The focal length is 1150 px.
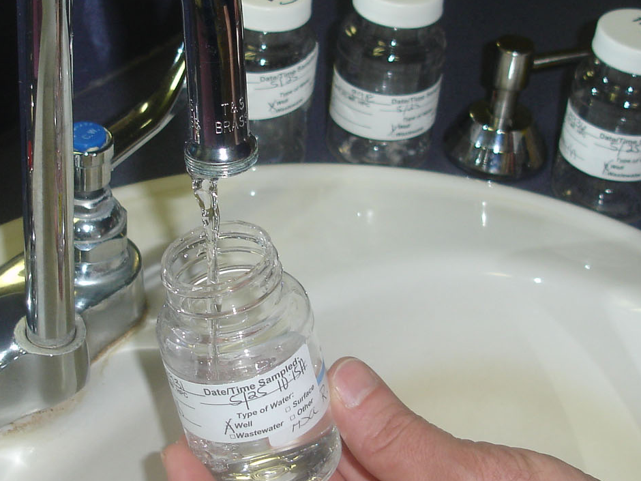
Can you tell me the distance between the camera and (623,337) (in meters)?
0.64

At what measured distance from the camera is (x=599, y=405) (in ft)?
2.13

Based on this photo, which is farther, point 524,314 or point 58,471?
point 524,314

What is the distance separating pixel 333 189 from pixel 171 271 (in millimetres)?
215

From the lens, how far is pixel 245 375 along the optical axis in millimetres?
454

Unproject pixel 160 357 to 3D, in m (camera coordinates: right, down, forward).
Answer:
(-0.08, 0.06, 0.56)

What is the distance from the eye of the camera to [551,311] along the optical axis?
0.65 metres

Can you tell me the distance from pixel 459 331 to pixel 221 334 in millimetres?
209

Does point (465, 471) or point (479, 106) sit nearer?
point (465, 471)

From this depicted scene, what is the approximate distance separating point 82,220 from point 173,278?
0.07 meters

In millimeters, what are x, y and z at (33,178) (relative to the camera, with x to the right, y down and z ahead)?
(-106, -23, 420)

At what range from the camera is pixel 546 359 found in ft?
2.15

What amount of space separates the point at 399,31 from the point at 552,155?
13 centimetres

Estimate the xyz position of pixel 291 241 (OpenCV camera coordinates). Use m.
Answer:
(-0.02, 0.00, 0.64)

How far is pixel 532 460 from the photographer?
0.51 meters

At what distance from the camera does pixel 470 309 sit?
656 millimetres

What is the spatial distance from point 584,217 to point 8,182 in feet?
1.10

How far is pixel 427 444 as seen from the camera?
51cm

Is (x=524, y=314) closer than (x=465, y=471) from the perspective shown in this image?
No

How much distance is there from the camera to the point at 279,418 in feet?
1.49

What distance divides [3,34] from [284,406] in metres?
0.30
